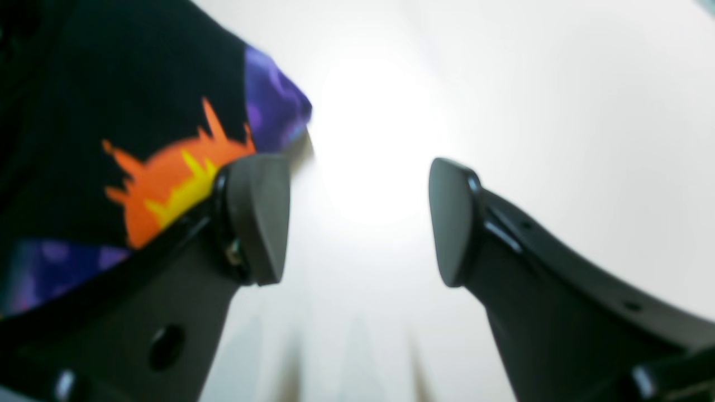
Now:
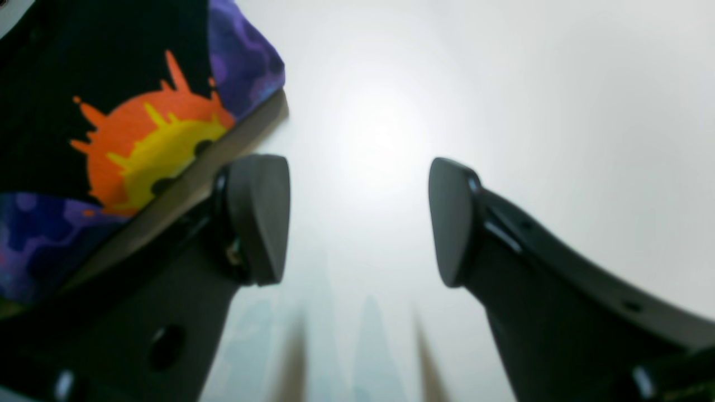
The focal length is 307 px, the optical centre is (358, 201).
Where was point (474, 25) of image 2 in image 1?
[468, 53]
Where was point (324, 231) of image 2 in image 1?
[322, 247]
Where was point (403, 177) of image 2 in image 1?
[398, 196]
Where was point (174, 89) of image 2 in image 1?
moved
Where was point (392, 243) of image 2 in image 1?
[387, 260]
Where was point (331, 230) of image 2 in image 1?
[329, 246]
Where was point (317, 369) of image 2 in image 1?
[312, 382]
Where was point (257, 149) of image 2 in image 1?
hidden
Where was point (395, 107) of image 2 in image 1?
[392, 129]
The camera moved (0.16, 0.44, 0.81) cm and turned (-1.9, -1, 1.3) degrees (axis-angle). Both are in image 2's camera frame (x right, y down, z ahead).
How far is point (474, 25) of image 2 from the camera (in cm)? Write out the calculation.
Match in image 1: (468, 53)
Lens distortion: small
Corrected for the turn = (468, 53) rotated by (1.9, 1, -1.3) degrees = (472, 37)
Shift in y = 37 − 25 = 12 px
Pixels from centre = 37 − 201 = -164 px
Depth = (focal length × move down − pixels from centre × move ahead) / shift = (307 × 0.44 − (-164) × 0.81) / 12 = (135.08 − (-132.84)) / 12 = 267.92 / 12 = 22.3 cm
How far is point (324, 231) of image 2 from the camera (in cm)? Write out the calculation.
Match in image 1: (322, 247)
Lens distortion: small
Corrected for the turn = (322, 247) rotated by (1.9, 1, -1.3) degrees = (328, 237)
Shift in y = 237 − 231 = 6 px, too small to triangulate
Depth ≈ 17.6 cm
